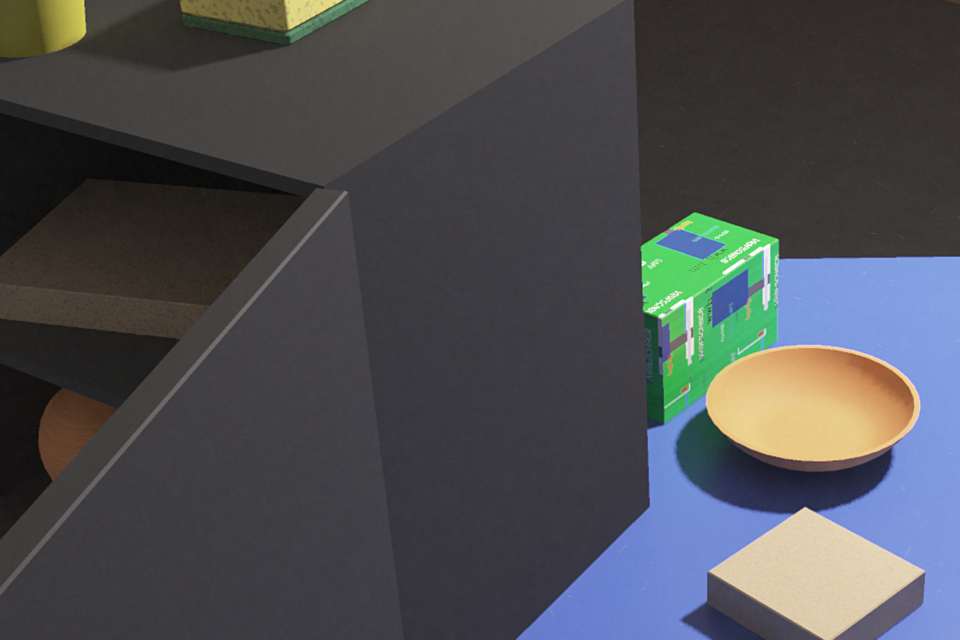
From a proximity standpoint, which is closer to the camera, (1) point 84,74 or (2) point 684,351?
(1) point 84,74

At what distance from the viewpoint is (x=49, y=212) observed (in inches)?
40.65

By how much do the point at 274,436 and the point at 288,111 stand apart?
6.83 inches

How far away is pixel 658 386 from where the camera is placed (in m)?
1.071

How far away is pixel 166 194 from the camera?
3.286 feet

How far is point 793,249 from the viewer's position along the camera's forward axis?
266.5 cm

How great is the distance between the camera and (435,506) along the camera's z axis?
0.829m

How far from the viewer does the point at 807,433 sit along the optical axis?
3.467 ft

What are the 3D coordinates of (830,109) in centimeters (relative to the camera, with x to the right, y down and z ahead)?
(60.4, -36.3, 308.3)

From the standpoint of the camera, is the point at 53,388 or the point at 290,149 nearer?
the point at 290,149

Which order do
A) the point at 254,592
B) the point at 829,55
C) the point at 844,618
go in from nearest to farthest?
the point at 254,592 → the point at 844,618 → the point at 829,55

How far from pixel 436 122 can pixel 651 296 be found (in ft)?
1.123

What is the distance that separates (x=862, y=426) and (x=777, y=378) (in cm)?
6.2

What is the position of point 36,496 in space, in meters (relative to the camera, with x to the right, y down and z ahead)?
(-0.261, 0.104, 1.054)

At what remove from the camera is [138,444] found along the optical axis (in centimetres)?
56.3

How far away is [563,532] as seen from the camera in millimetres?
937

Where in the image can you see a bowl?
(812, 407)

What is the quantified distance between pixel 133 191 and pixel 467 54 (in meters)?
0.277
